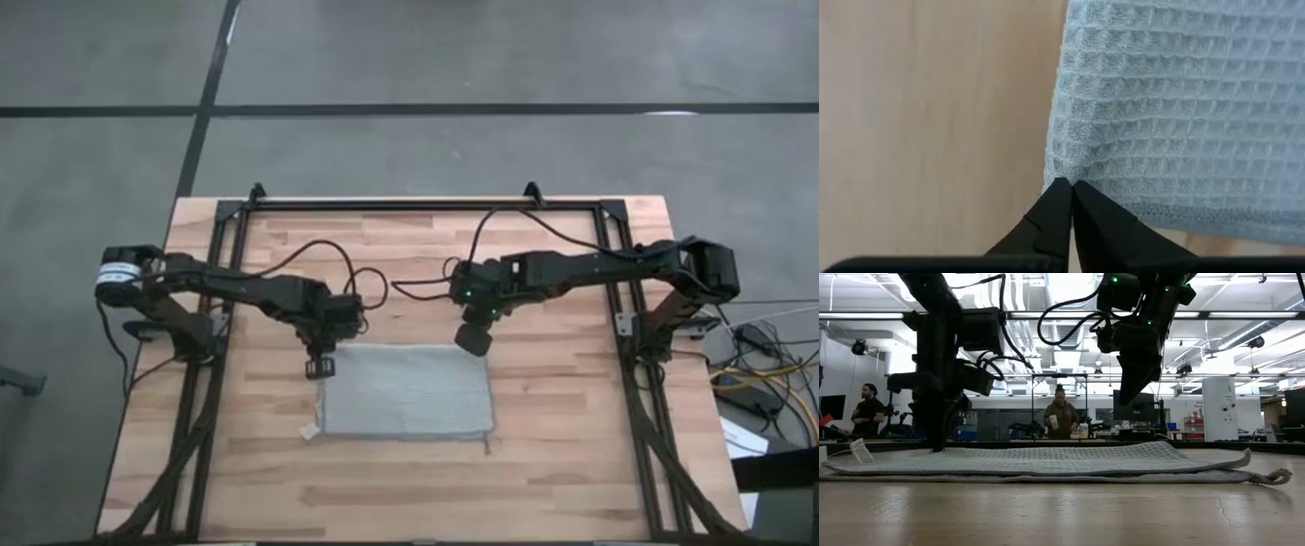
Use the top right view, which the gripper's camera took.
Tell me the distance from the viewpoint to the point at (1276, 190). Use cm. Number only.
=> 12.3
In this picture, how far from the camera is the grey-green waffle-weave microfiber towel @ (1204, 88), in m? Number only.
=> 0.112
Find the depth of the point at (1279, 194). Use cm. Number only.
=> 12.4
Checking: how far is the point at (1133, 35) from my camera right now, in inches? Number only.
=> 4.1
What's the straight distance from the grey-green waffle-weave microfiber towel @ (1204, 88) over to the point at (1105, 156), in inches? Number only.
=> 1.7
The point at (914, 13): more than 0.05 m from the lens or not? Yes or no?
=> Yes.
